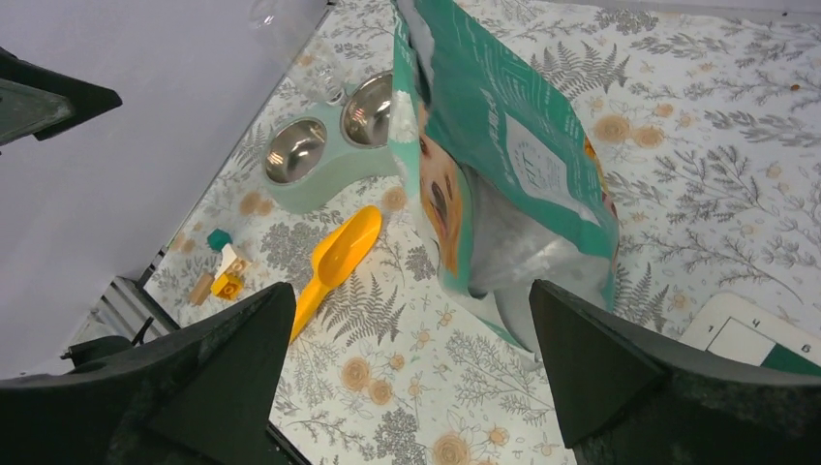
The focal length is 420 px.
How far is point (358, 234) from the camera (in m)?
0.544
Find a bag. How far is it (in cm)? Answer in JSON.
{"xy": [557, 237], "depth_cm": 21.9}
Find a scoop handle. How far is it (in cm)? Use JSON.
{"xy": [315, 291], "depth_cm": 54.4}
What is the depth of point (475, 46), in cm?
25.6
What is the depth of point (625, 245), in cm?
44.3
